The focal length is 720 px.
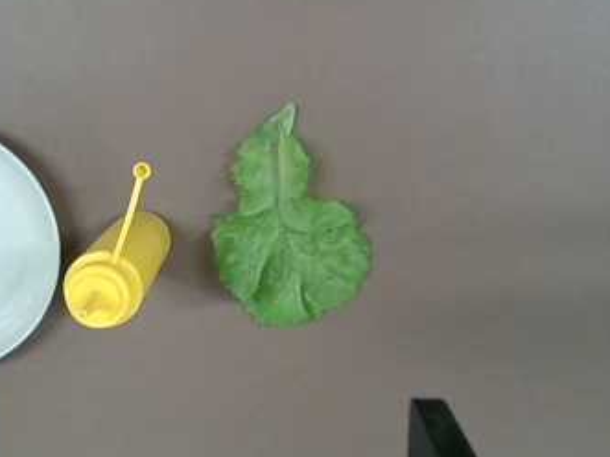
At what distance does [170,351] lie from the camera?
1.906 feet

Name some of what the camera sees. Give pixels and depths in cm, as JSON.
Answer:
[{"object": "yellow squeeze bottle", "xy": [117, 273], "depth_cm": 41.3}, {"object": "green lettuce leaf", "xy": [292, 236], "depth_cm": 54.7}]

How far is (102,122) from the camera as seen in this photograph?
53.7cm

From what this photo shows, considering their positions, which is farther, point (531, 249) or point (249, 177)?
point (531, 249)

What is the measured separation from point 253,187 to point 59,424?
0.838ft

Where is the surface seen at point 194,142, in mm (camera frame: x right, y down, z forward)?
(-86, -67, 546)

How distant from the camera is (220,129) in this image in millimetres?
545

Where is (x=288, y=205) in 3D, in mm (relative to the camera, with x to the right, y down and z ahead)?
(-13, -18, 540)

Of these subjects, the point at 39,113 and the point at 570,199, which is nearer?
the point at 39,113

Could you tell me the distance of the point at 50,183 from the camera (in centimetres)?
54.5

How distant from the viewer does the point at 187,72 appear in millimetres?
534

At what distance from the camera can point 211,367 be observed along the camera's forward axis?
58.6 cm

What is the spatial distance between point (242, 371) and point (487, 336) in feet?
0.652

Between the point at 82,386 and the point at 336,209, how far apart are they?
0.828ft

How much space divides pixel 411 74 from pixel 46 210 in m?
0.296

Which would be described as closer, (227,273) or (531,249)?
(227,273)

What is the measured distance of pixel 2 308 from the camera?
55.3 centimetres

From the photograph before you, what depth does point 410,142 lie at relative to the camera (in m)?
0.556
